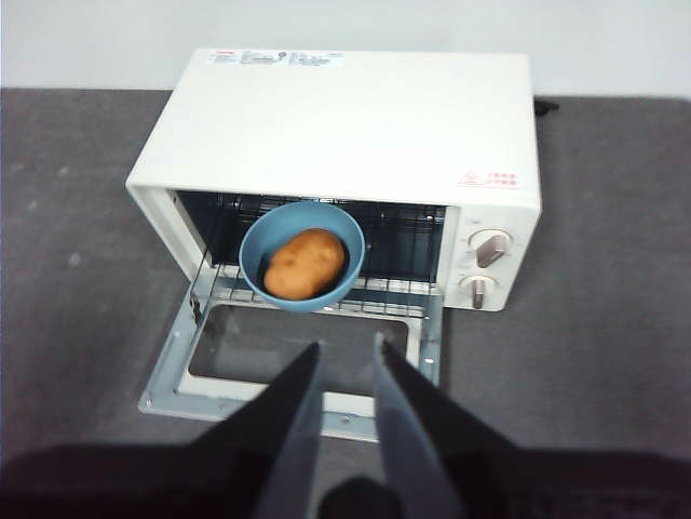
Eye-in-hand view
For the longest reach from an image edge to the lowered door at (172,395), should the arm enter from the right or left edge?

Right.

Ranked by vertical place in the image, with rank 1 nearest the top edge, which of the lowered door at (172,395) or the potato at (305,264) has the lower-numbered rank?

The potato.

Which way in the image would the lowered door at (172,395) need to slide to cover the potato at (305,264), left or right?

Right.

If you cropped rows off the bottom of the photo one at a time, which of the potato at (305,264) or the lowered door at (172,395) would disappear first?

The lowered door.

